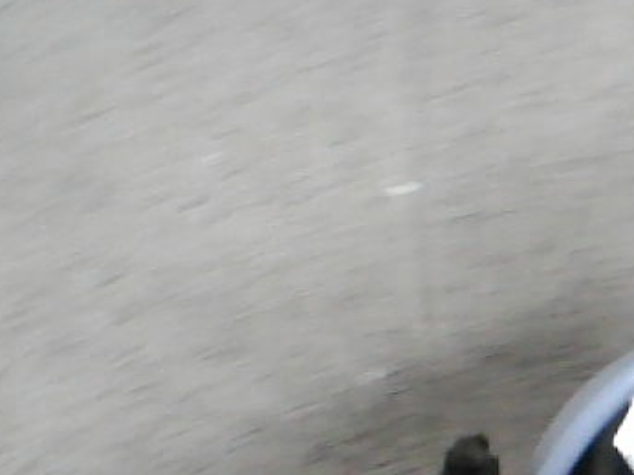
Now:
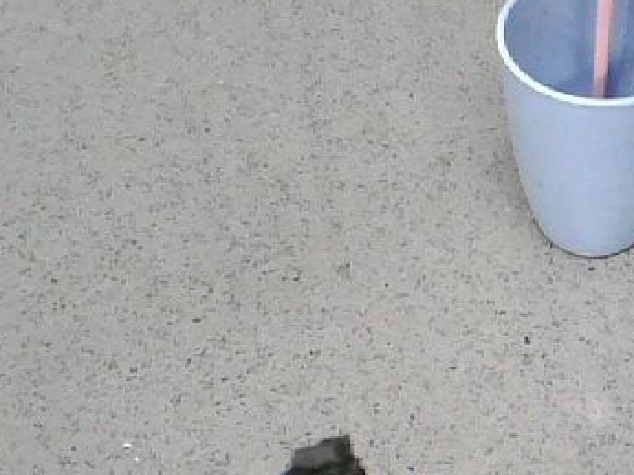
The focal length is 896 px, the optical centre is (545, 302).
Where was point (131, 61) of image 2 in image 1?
[178, 20]
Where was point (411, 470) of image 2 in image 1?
out of view
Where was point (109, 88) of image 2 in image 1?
[141, 75]
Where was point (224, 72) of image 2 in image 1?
[329, 72]
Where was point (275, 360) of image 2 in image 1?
out of view
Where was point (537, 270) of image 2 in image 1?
out of view
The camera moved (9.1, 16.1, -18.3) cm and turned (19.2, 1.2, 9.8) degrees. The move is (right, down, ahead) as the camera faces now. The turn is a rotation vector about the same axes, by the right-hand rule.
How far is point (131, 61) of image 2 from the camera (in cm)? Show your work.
Same point in image 1: (178, 20)
Lens distortion: small
With the camera's turn undone = (178, 20) rotated by (-19.2, -1.2, -9.8) degrees = (153, 392)
Shift in y = 392 - 61 = 331 px
Pixels from centre = 392 - 302 = 90 px
Depth = (focal length × move down - pixels from centre × move ahead) / shift = (896 × 16.1 - 90 × (-18.3)) / 331 = (14425.6 - (-1647)) / 331 = 16072.6 / 331 = 48.6 cm
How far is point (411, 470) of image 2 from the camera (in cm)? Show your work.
Same point in image 1: out of view, so can't triangulate
Depth ≈ 34.8 cm
